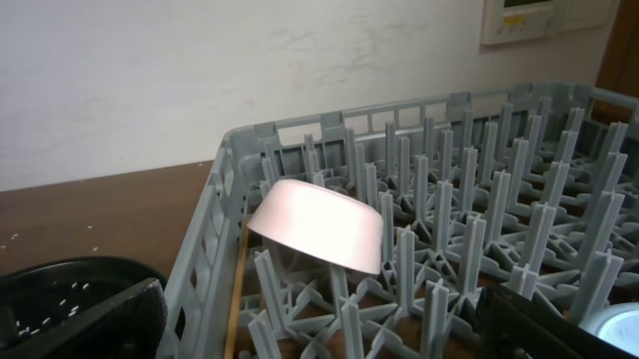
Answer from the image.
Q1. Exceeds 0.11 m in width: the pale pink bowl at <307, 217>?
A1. Nope.

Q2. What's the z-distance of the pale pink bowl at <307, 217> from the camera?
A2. Roughly 23.6 cm from the viewpoint.

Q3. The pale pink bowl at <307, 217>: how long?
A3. About 10.0 cm.

